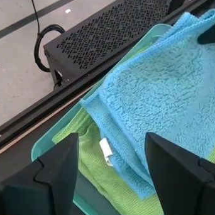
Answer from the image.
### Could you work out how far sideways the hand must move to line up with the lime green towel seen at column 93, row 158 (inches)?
Approximately 0.5 inches left.

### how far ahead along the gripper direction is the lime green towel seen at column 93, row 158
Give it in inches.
Around 4.0 inches to go.

